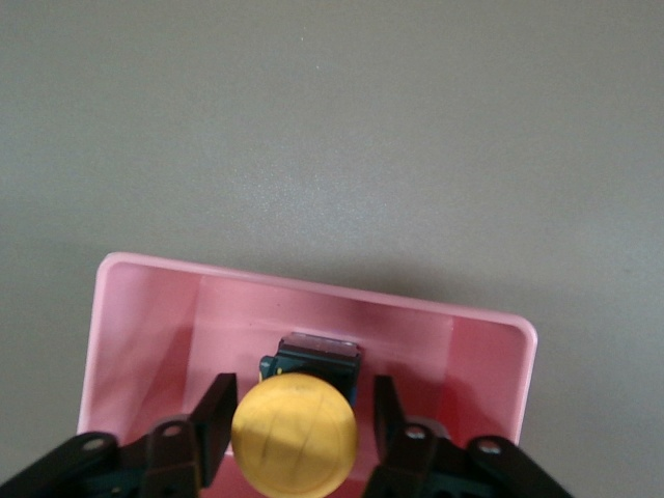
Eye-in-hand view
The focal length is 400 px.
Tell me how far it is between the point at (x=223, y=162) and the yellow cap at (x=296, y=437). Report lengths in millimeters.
Estimated: 135 mm.
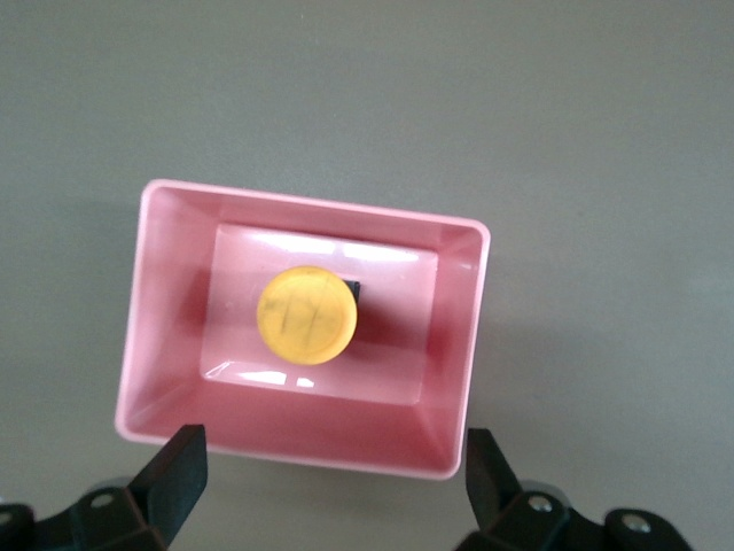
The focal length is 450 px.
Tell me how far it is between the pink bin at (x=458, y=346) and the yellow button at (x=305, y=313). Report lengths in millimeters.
Estimated: 71 mm.
